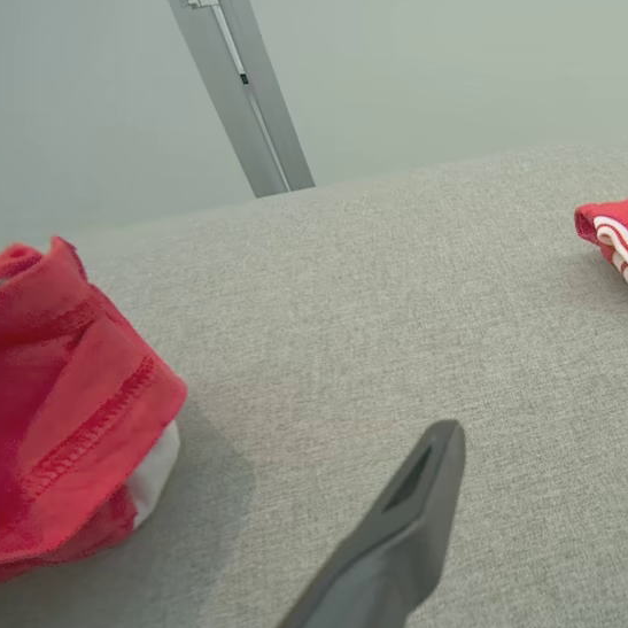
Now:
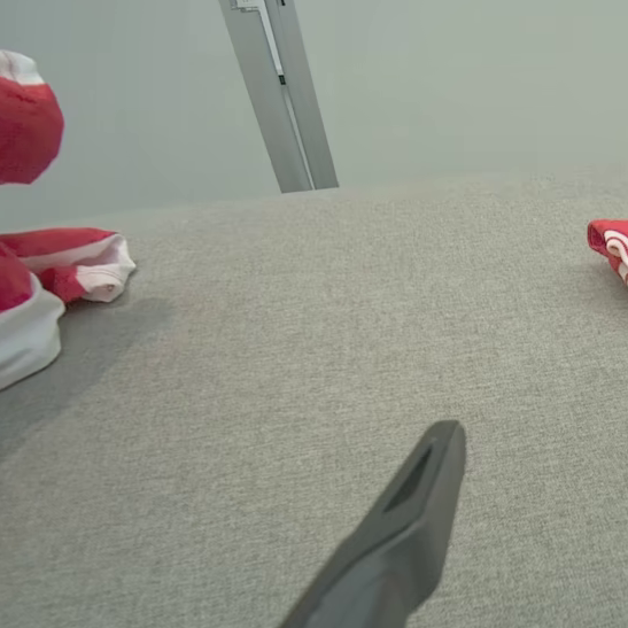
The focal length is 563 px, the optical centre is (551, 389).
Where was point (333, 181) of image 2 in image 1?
[308, 183]
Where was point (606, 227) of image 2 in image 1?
[595, 213]
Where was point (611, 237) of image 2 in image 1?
[601, 223]
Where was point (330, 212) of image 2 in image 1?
[296, 218]
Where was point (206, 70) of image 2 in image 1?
[162, 74]
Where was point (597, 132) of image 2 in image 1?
[581, 104]
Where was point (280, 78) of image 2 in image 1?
[242, 77]
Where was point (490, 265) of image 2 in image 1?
[472, 264]
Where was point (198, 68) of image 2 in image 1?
[153, 73]
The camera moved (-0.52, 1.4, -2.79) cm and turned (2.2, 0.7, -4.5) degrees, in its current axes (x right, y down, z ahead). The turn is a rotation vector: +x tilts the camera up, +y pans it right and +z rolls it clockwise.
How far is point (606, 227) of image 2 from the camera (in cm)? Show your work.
In image 1: (595, 213)
Lens distortion: small
Corrected for the turn = (595, 213) rotated by (-2.2, -0.7, 4.5) degrees = (600, 240)
Shift in y = 240 - 227 = 13 px
Pixels from centre = 240 - 389 = -149 px
Depth = (focal length × move down - pixels from centre × move ahead) / shift = (563 × 1.4 - (-149) × (-2.79)) / 13 = (788.2 - 415.71) / 13 = 372.49 / 13 = 28.7 cm
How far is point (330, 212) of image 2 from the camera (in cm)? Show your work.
In image 1: (296, 218)
Lens distortion: small
Corrected for the turn = (296, 218) rotated by (-2.2, -0.7, 4.5) degrees = (304, 221)
Shift in x = 304 - 330 = -26 px
Pixels from centre = 304 - 551 = -247 px
Depth = (focal length × move right - pixels from centre × move ahead) / shift = (563 × (-0.52) - (-247) × (-2.79)) / (-26) = (-292.76 - 689.13) / (-26) = -981.89 / (-26) = 37.8 cm
